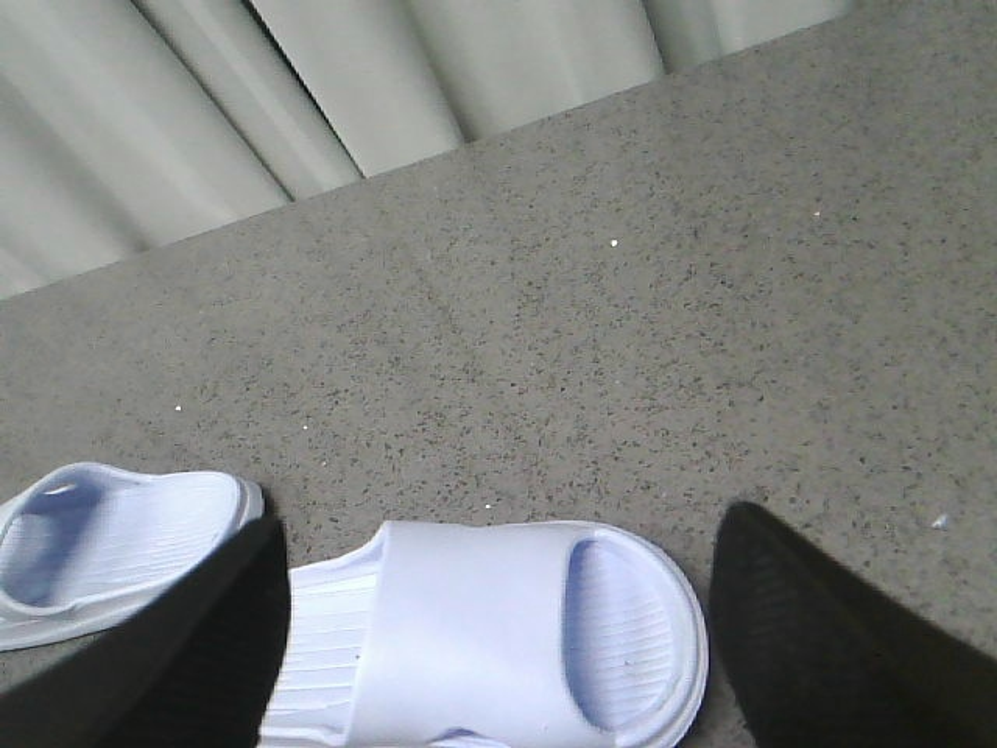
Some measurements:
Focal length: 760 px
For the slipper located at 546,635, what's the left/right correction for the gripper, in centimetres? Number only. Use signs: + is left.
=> -1.6
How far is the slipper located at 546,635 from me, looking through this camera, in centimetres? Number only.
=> 27.8
